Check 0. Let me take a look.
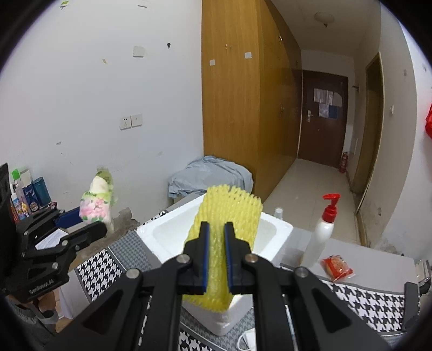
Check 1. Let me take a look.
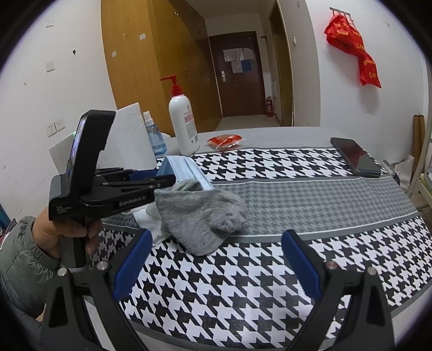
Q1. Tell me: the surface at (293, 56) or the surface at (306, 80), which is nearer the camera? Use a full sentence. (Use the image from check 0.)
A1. Of the surface at (306, 80) and the surface at (293, 56), the one nearer the lens is the surface at (293, 56).

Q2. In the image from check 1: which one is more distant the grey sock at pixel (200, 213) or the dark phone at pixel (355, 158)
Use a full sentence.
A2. Of the grey sock at pixel (200, 213) and the dark phone at pixel (355, 158), the camera is farther from the dark phone.

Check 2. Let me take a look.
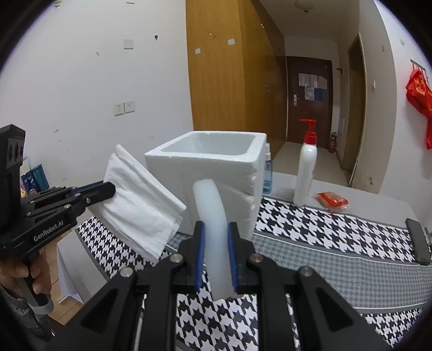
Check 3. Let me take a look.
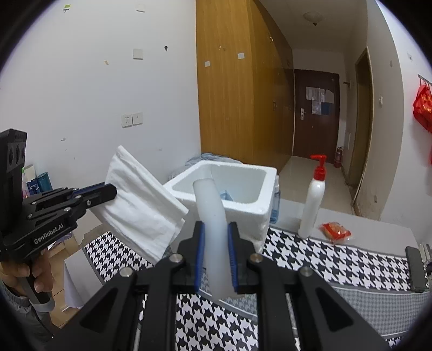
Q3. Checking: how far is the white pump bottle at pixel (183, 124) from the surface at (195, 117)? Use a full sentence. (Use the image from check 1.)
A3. Between the white pump bottle at pixel (183, 124) and the surface at (195, 117), the distance is 1.81 m.

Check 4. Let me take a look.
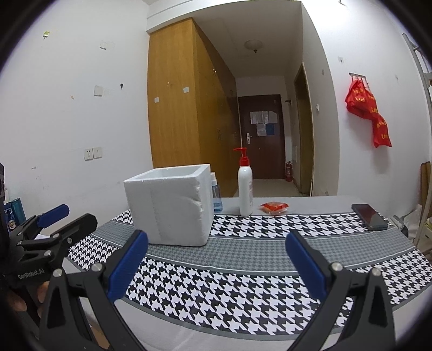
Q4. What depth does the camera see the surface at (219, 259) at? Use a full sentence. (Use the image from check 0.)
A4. Along the camera's viewing axis, the surface at (219, 259) is 0.11 m out.

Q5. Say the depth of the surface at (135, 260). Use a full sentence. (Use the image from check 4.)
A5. Along the camera's viewing axis, the surface at (135, 260) is 0.09 m out.

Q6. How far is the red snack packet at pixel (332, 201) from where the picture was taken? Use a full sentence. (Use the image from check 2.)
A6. The photo places the red snack packet at pixel (332, 201) at a depth of 0.32 m.

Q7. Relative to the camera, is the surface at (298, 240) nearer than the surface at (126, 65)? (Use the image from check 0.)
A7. Yes.

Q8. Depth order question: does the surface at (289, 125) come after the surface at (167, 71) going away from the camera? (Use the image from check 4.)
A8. Yes.

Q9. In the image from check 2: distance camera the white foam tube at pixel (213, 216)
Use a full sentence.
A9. The white foam tube at pixel (213, 216) has a depth from the camera of 0.12 m.

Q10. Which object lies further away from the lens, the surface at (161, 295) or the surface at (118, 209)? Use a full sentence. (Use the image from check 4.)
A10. Between the surface at (161, 295) and the surface at (118, 209), the object deeper in the scene is the surface at (118, 209).

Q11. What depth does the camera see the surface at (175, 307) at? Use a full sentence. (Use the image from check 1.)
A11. Measured from the camera, the surface at (175, 307) is 0.12 m away.

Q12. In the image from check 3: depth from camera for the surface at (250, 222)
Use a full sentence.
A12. Measured from the camera, the surface at (250, 222) is 0.21 m away.

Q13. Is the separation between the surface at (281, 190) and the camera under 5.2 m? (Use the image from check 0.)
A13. Yes.

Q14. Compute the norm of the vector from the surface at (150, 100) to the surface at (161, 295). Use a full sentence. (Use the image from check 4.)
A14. The distance from the surface at (150, 100) to the surface at (161, 295) is 1.84 m.

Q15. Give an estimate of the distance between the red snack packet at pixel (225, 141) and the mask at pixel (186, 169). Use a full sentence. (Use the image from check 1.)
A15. The direct distance between the red snack packet at pixel (225, 141) and the mask at pixel (186, 169) works out to 0.17 m.

